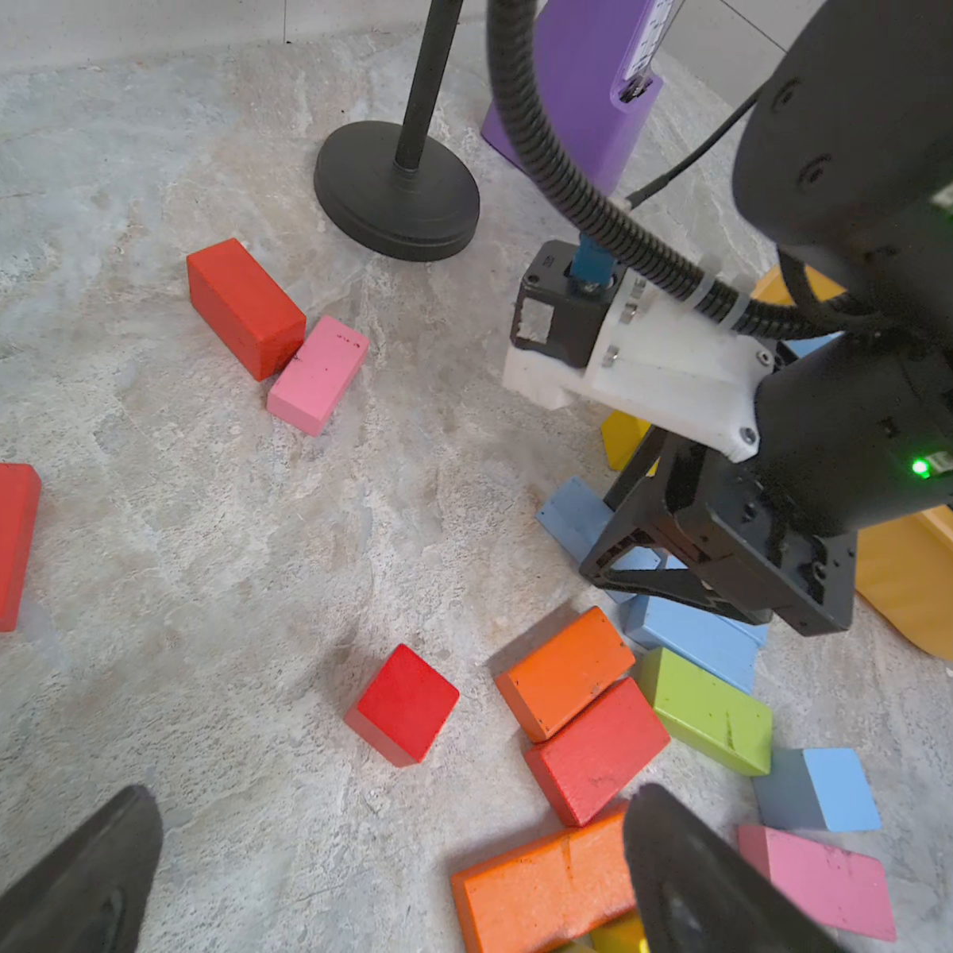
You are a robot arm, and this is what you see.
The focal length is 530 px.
(1) Reading this photo right to left, which comes first, the red brick located at column 251, row 312 or the lime green brick located at column 706, row 709?
Solution: the lime green brick
(2) If this image were projected onto a thin screen and watched from in front of the screen, would the red brick located at column 251, row 312 appear to the right or left of the orange brick located at column 579, row 663?
Solution: left
(3) If a loop walks image rows from top to bottom, which of the orange brick located at column 579, row 663 or the red brick located at column 251, row 312 does it hit first?
Solution: the red brick
